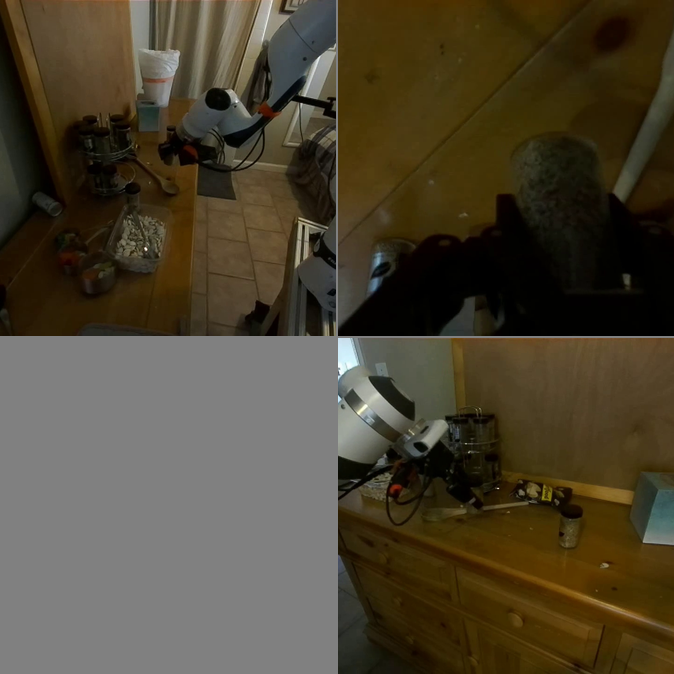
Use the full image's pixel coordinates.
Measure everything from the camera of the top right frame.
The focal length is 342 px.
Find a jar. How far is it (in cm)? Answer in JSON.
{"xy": [556, 182], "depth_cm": 14.0}
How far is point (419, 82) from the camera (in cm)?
16.8
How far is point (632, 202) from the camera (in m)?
0.299
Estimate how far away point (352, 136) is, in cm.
20.2
